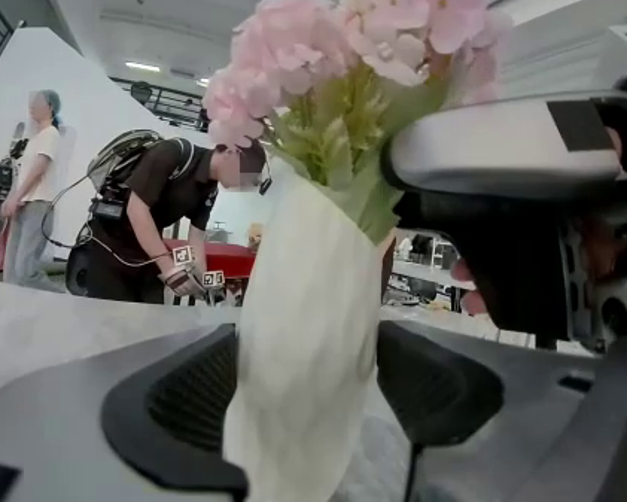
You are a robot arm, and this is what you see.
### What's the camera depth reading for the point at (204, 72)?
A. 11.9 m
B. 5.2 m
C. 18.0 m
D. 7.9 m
B. 5.2 m

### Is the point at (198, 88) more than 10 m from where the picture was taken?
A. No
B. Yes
A. No

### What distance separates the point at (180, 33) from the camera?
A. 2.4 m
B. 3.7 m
B. 3.7 m

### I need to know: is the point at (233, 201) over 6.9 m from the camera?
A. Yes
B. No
B. No

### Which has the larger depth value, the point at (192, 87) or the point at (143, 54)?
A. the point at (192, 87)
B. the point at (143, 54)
A. the point at (192, 87)

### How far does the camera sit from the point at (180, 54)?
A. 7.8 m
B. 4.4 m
B. 4.4 m

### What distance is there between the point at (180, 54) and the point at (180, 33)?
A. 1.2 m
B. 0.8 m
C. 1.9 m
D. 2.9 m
B. 0.8 m

